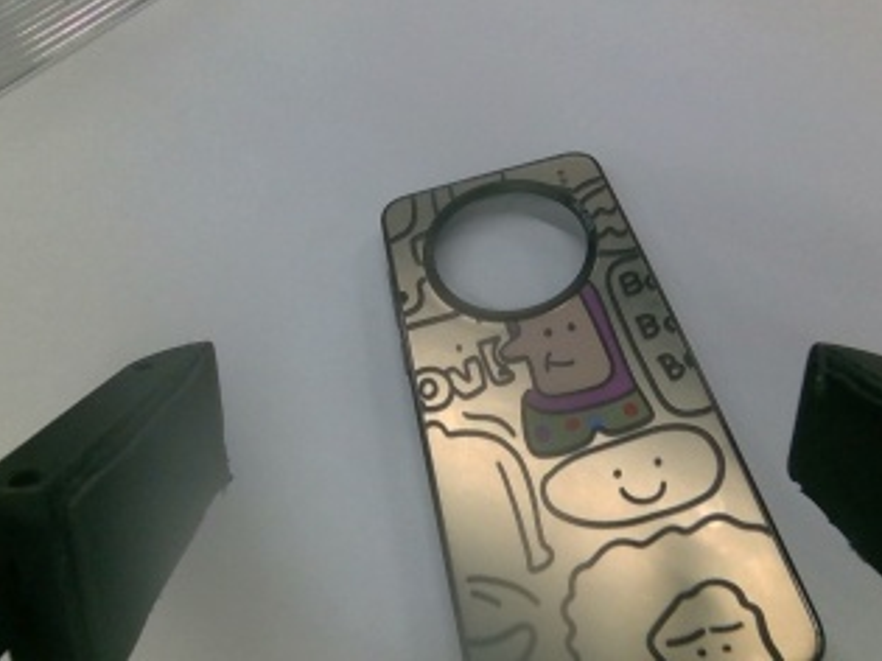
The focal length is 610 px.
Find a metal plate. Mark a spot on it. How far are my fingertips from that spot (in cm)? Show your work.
Where the fingertips would meet: pixel (497, 360), depth ~ 11.2 cm
Metal plate: pixel (617, 561), depth ~ 14.4 cm
Ahead = object depth - fingertip depth = 14.4 - 11.2 = 3.2 cm
Right of the fingertips ~ 3.1 cm
Down from the fingertips ~ 5.0 cm
Distance = sqrt(ahead**2 + right**2 + down**2) = sqrt(3.2**2 + 3.1**2 + 5.0**2) = 6.7 cm
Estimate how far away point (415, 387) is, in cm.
17.5
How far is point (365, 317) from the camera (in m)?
0.20
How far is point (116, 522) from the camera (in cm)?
6.6
